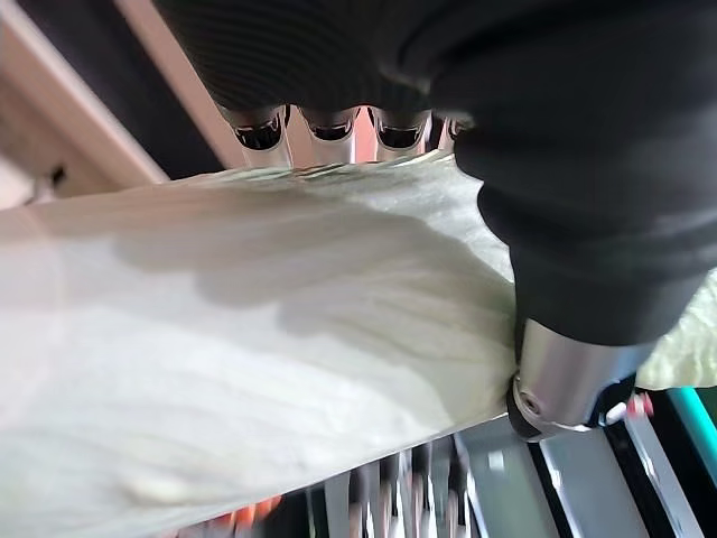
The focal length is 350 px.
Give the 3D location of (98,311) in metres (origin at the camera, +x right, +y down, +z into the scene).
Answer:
(-0.073, 0.006, 0.095)

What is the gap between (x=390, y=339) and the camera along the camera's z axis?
3.91 inches

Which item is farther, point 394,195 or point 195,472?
point 394,195

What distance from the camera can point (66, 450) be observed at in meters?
0.084

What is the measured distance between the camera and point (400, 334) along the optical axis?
0.327 feet

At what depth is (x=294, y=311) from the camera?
3.87 inches

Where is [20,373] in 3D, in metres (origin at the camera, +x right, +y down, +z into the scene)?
(-0.086, 0.021, 0.086)

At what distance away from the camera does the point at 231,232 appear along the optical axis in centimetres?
11.0

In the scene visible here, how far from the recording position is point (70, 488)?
0.277ft

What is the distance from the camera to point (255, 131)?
0.349 feet

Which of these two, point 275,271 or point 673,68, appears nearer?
point 673,68

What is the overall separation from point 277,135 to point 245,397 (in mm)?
80

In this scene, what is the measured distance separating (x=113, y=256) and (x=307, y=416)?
7.3 cm

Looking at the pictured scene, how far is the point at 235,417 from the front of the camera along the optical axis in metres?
0.090

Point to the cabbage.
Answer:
(245,337)

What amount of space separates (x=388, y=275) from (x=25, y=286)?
0.333 ft

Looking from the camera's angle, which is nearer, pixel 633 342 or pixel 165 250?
pixel 633 342

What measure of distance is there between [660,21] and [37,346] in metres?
0.135
